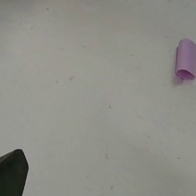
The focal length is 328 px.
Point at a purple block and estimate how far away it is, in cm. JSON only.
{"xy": [187, 59], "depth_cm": 33.4}
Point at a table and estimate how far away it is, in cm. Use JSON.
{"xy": [72, 86], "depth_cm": 38.6}
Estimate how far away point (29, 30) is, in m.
0.44
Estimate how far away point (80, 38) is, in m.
0.41
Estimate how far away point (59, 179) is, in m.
0.34
